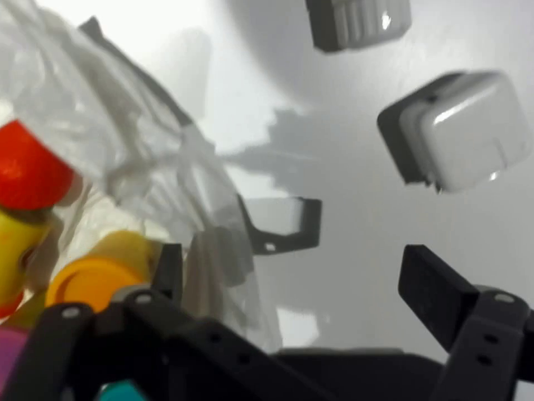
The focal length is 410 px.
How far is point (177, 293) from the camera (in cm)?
13.1
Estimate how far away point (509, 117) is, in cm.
18.6
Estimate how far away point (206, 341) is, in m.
0.09
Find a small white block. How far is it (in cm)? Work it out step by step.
Position in the image: (466, 128)
Opposite edges: (447, 85), (490, 179)
Apparent size = sqrt((490 - 447)**2 + (179 - 85)**2) = 103 px
Actual size ~ 4.9 cm
Distance from the camera = focal length * actual size / apparent size = 410 * 4.9 / 103 = 19.5 cm
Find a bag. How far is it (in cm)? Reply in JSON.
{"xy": [1, 61], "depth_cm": 15.7}
